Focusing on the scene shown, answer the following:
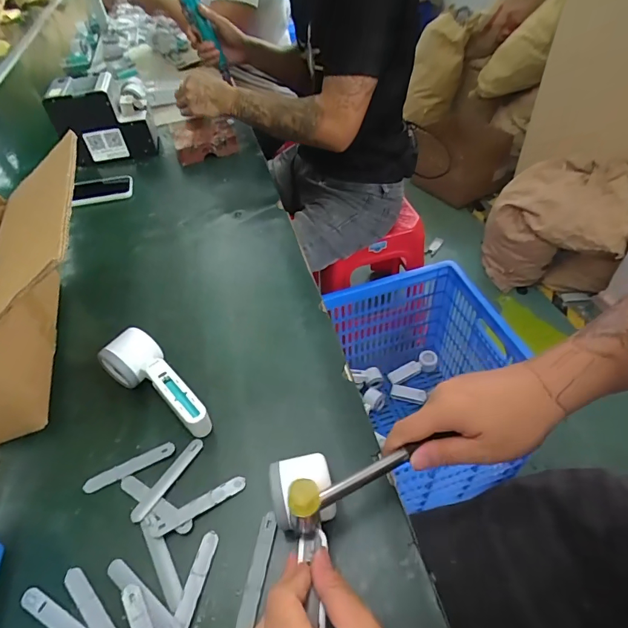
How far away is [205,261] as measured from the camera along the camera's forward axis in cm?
67.2

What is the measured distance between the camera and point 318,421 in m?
0.469

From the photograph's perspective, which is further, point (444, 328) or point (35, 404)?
point (444, 328)

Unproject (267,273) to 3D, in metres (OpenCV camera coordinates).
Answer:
(-0.073, -0.063, 0.645)

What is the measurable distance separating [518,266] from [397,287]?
697 millimetres

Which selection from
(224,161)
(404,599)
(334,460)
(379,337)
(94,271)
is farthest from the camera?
(379,337)

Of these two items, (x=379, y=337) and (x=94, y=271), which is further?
(x=379, y=337)

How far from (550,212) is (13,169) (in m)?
2.471

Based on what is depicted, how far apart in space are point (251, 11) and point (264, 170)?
498 millimetres

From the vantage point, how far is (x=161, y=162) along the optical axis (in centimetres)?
91.5

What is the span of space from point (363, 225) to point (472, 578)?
805 mm

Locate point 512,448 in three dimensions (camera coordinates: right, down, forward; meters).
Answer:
(0.162, 0.109, 0.337)

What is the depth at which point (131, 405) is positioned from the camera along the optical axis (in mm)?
493

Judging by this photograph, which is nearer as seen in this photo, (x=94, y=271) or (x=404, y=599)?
(x=404, y=599)

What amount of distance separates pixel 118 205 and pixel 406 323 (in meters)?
0.834

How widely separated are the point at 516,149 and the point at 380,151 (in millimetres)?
1332

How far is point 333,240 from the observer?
102.2 cm

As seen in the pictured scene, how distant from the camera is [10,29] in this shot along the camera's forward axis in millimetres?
1887

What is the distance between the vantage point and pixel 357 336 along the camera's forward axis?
122.3cm

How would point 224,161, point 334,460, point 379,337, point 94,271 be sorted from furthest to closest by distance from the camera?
point 379,337 > point 224,161 > point 94,271 > point 334,460

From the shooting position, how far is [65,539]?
0.400 m

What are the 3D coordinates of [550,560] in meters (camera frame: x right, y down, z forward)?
(0.224, 0.233, 0.392)

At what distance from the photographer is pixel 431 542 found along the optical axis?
432 millimetres
